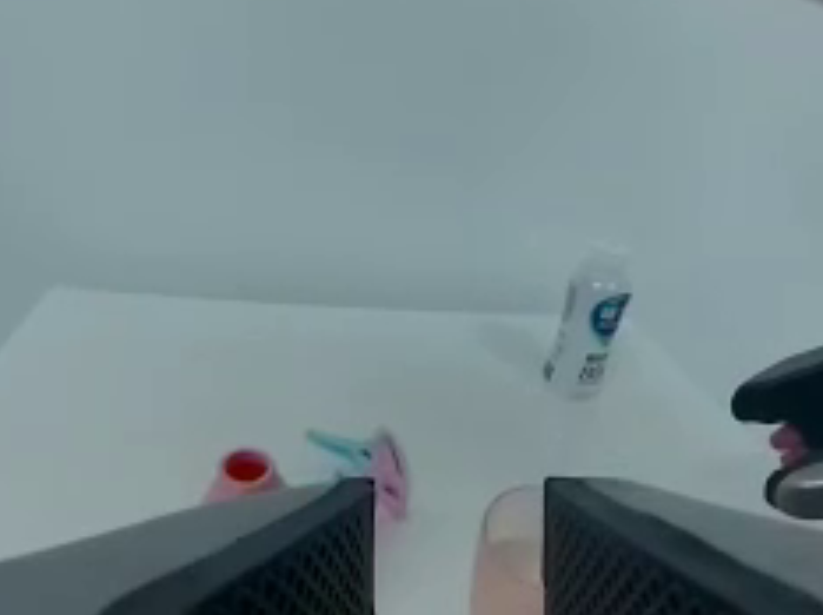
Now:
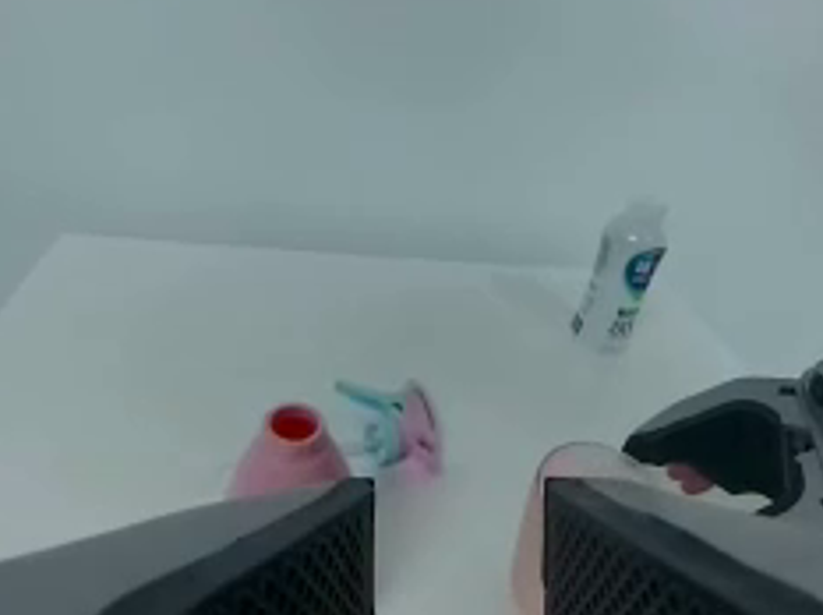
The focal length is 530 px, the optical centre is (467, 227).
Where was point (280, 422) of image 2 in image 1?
[235, 465]
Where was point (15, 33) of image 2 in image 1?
[6, 94]
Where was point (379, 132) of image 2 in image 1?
[353, 187]
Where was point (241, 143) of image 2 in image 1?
[221, 199]
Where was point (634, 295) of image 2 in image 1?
[601, 340]
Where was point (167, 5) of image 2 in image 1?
[149, 68]
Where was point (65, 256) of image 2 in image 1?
[51, 308]
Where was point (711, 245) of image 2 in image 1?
[686, 287]
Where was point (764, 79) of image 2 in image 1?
[730, 123]
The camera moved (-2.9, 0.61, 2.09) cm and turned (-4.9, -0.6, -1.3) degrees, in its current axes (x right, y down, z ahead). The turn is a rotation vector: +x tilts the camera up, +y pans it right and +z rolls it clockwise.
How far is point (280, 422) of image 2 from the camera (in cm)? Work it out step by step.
Same point in image 1: (235, 465)
Lens distortion: too large to triangulate
Depth by eye ≈ 21.8 cm
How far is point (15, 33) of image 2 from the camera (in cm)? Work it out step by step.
Same point in image 1: (6, 94)
Lens distortion: too large to triangulate
Depth by eye ≈ 48.2 cm
